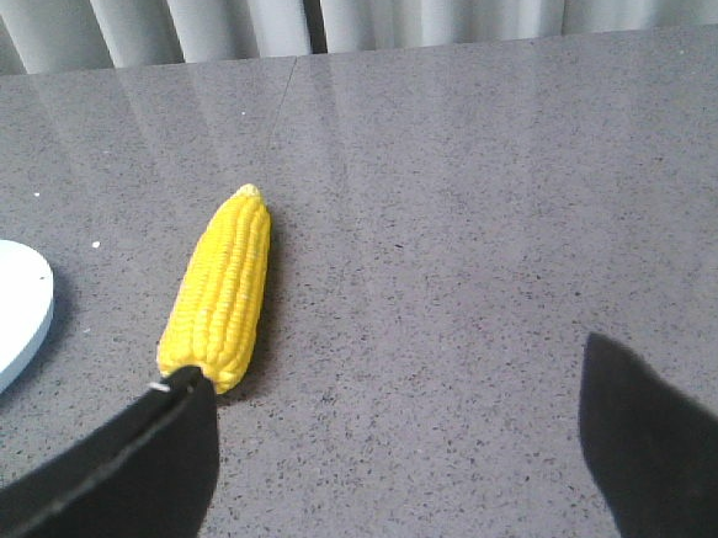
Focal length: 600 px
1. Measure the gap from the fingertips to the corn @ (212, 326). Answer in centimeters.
Roughly 23.4 cm
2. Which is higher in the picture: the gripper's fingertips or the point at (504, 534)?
The gripper's fingertips
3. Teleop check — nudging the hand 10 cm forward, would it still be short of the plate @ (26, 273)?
Yep
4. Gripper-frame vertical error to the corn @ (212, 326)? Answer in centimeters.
Down: 8.9 cm
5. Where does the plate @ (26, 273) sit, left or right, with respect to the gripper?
Left
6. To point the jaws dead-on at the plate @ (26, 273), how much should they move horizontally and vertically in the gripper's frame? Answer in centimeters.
Left: 26.0 cm / down: 10.3 cm
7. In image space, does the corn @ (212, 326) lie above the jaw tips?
Yep
